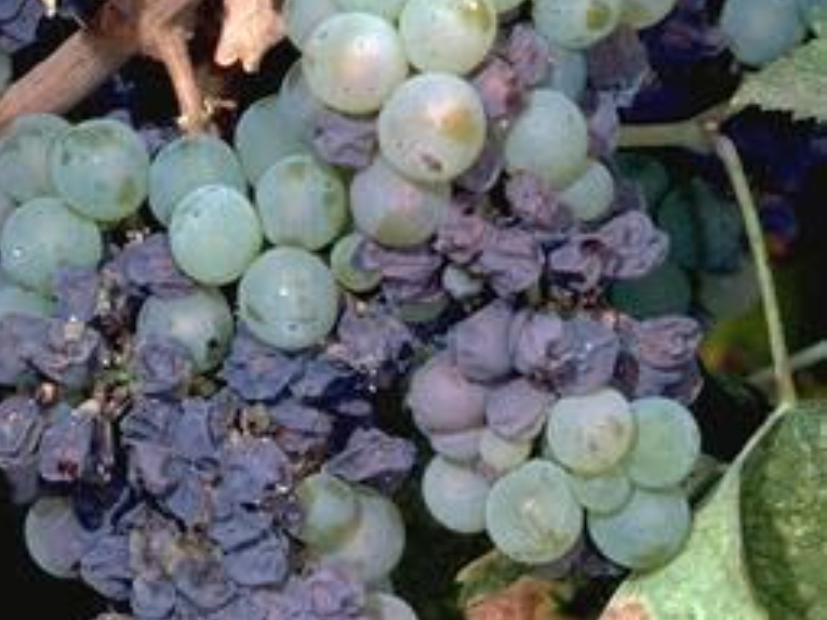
- Give me the range from the camera to the leaf stem at pixel column 760, row 264. A rough figure will do.
- roughly 702mm
- Give me the range from the camera to the grape bunch at pixel column 280, row 433. A rough figure will do.
- roughly 646mm
- Give me the range from the camera to the grape leaf at pixel column 685, row 611. A rough figure will do.
- roughly 665mm
